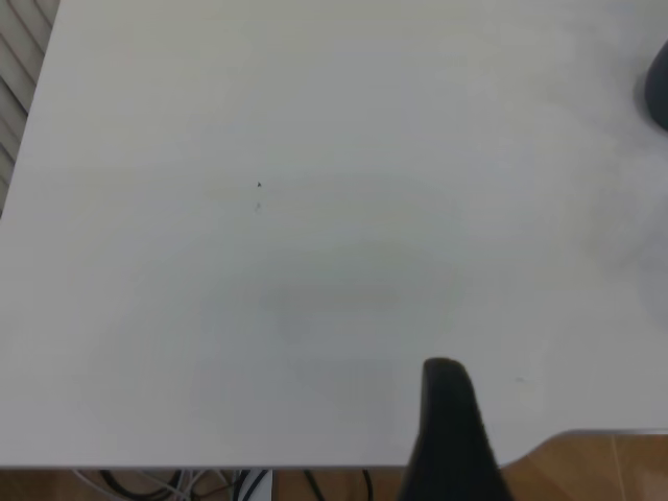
1. Report the depth value at point 30,71. Measure in inches. Don't use digits.
Thirty-one inches.
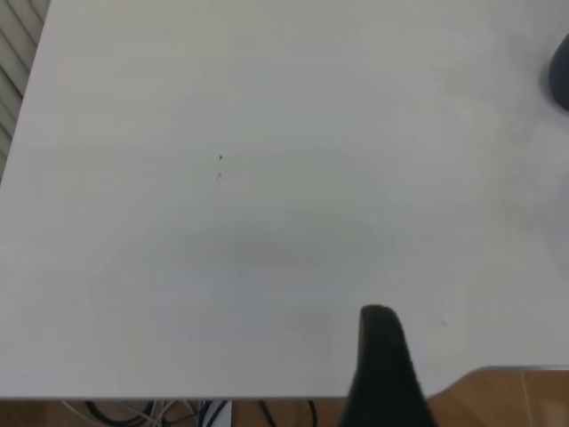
2. Report the depth value at point 155,234. Measure in inches. Don't use digits.
Twenty inches.
